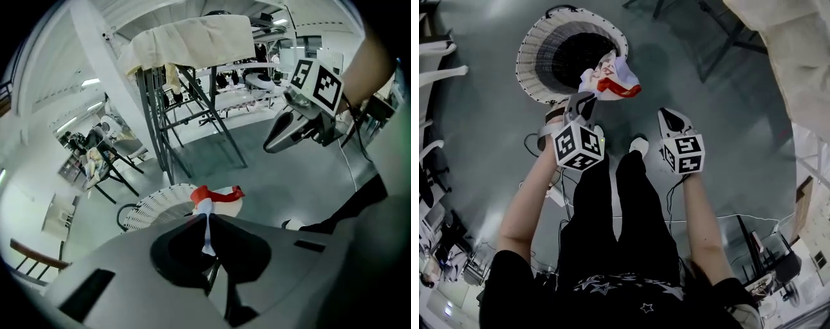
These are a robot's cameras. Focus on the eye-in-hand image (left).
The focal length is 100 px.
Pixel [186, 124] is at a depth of 43.4 centimetres.
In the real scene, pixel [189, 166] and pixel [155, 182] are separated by 40.8 centimetres, point to point.
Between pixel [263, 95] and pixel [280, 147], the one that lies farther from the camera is pixel [263, 95].
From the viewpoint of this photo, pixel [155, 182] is 97.8 centimetres away.
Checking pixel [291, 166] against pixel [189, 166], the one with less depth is pixel [291, 166].
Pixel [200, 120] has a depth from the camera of 210.7 centimetres.
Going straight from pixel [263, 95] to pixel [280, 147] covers 126.9 centimetres.
